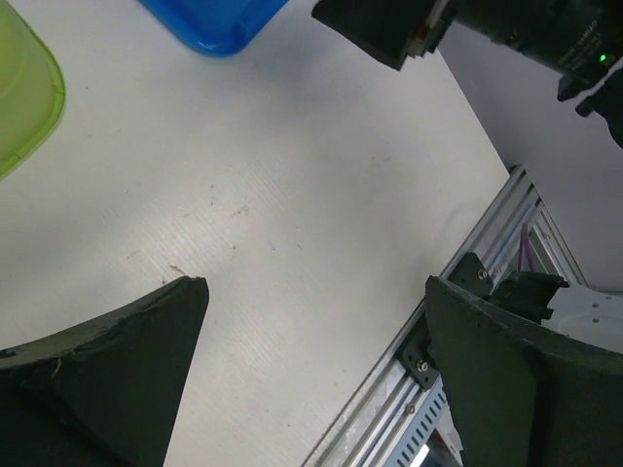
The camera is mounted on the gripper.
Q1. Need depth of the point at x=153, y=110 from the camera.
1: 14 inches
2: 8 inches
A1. 1

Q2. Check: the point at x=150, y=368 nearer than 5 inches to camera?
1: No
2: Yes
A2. 2

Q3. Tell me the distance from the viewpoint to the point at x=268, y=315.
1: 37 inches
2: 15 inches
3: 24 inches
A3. 2

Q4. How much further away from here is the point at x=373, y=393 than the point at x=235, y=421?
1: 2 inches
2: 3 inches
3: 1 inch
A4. 2

